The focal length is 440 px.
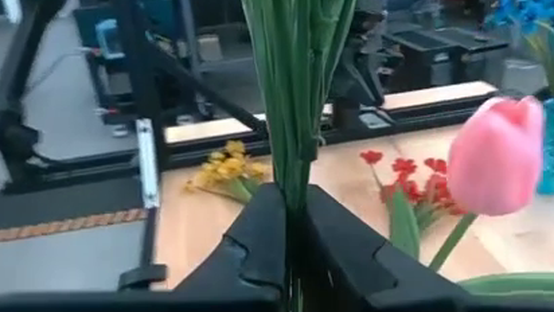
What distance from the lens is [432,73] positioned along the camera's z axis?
7.599 feet

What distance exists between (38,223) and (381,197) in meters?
1.86

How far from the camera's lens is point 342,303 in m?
0.07

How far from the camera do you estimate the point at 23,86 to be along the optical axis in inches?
27.90

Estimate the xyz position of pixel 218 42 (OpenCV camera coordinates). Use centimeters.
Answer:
(-42.9, -83.0, 310.1)

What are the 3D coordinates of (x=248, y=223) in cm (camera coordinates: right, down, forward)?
(-0.5, 1.2, 8.1)

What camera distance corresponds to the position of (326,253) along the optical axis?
7.6cm

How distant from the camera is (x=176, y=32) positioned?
8.688 ft

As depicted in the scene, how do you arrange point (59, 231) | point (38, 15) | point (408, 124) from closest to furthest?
1. point (38, 15)
2. point (408, 124)
3. point (59, 231)

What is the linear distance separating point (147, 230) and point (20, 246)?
158.7 centimetres

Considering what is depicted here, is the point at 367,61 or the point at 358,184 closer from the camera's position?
the point at 367,61

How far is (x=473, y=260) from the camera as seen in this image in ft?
1.81

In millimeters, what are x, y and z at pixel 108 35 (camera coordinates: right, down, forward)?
(-974, -693, 2406)

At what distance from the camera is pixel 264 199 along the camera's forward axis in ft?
0.31

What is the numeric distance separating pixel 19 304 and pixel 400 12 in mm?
3777

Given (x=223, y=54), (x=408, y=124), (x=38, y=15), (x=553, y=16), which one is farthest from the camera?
(x=223, y=54)

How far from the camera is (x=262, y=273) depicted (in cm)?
6.4

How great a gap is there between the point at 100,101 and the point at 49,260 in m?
1.31

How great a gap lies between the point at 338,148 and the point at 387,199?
0.19 meters

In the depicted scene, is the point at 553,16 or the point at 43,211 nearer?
the point at 553,16

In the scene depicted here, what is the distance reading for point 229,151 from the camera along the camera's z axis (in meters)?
0.75

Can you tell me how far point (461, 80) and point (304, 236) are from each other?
98.09 inches

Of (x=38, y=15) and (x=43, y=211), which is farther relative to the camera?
(x=43, y=211)
